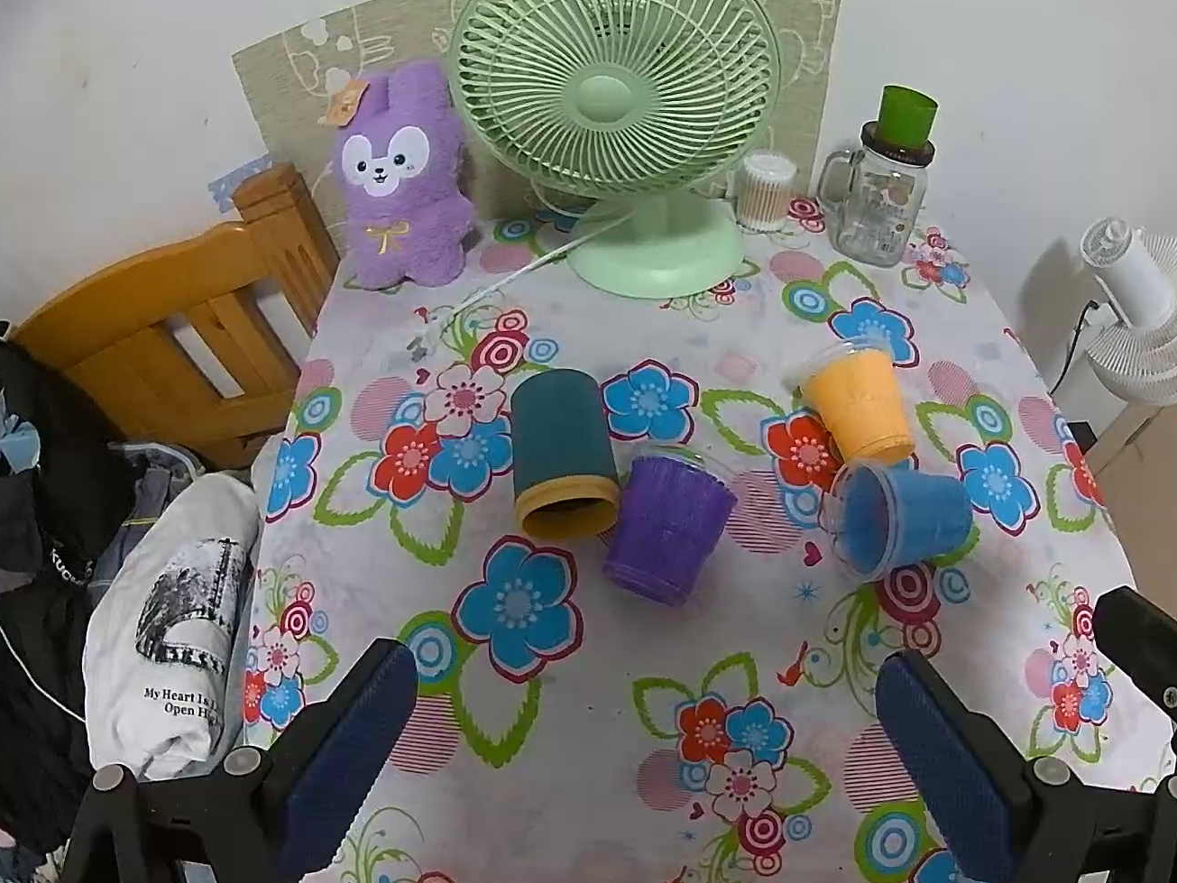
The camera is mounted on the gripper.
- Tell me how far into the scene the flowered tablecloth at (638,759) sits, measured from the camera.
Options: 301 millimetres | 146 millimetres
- 301 millimetres
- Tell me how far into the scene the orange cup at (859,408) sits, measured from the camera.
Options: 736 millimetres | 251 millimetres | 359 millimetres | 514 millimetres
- 359 millimetres
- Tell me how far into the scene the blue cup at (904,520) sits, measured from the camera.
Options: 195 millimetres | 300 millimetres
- 300 millimetres
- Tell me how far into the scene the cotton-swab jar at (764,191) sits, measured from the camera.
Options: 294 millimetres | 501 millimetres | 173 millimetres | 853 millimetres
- 501 millimetres
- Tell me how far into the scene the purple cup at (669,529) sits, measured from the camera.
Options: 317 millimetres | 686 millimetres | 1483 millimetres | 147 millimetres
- 317 millimetres
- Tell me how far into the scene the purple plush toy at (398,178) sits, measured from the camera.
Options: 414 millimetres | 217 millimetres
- 414 millimetres
